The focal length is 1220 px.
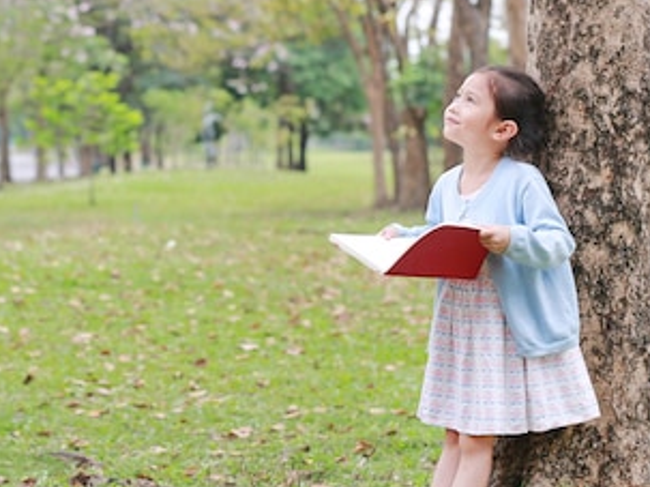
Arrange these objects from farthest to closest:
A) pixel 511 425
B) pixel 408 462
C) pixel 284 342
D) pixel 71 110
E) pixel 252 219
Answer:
pixel 71 110 > pixel 252 219 > pixel 284 342 > pixel 408 462 > pixel 511 425

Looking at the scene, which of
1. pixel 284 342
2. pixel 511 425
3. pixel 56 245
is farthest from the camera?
pixel 56 245

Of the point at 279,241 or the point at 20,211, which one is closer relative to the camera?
the point at 279,241

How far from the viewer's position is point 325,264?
14.0m

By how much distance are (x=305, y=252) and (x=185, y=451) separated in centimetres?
917

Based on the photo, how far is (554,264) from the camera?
359 centimetres

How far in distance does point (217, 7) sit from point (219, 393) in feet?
77.4

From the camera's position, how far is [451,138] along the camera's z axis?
3.80 meters

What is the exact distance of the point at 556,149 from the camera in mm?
3885

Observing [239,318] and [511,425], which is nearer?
[511,425]

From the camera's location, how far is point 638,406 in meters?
3.90

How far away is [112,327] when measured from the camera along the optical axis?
32.8ft

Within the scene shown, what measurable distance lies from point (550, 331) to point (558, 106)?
70cm

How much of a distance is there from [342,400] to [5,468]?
230 centimetres

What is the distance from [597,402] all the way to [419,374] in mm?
4334

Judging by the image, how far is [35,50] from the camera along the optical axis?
91.3 feet

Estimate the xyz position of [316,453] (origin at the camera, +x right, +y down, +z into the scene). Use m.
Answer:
(-0.05, 1.02, 6.00)

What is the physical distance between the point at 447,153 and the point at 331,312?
843cm

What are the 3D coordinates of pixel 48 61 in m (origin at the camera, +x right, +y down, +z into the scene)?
(-6.50, -4.29, 28.11)

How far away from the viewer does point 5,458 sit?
5.98 meters

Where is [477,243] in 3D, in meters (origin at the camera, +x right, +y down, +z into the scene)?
(0.44, 0.00, 3.61)

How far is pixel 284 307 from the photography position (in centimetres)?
1097
